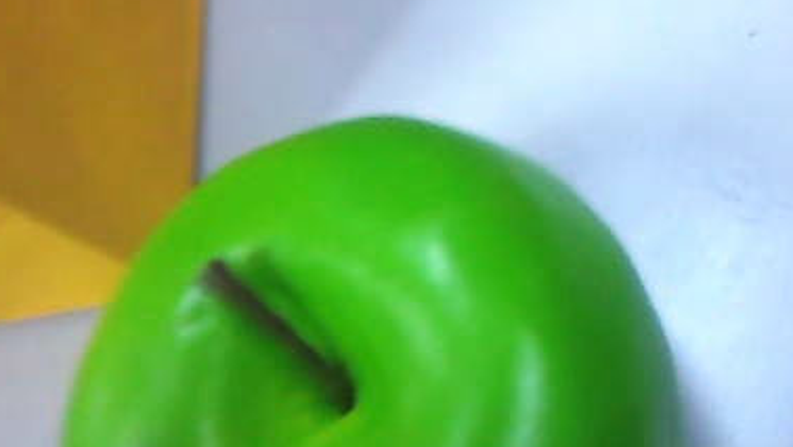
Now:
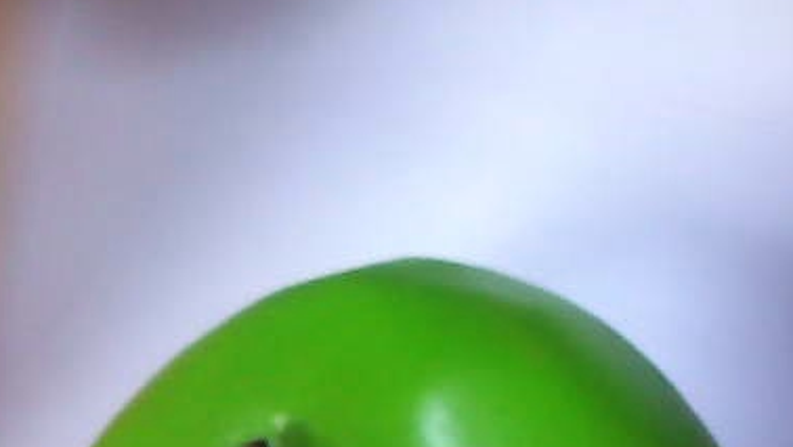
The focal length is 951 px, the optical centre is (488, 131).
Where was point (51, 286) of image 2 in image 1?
[303, 87]
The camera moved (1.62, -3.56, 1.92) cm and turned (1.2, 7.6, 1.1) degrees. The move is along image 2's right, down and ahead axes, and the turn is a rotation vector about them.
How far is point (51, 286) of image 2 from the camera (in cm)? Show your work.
In image 1: (303, 87)
Lens distortion: small
Without the rotation = (303, 87) rotated by (-1.2, -7.6, -1.1) degrees = (167, 111)
Disparity in y = 111 - 286 = -175 px
Pixels from centre = 111 - 131 = -20 px
Depth = (focal length * move down - pixels from centre * move ahead) / disparity = (951 * (-3.56) - (-20) * 1.92) / (-175) = (-3385.56 - (-38.4)) / (-175) = -3347.16 / (-175) = 19.1 cm
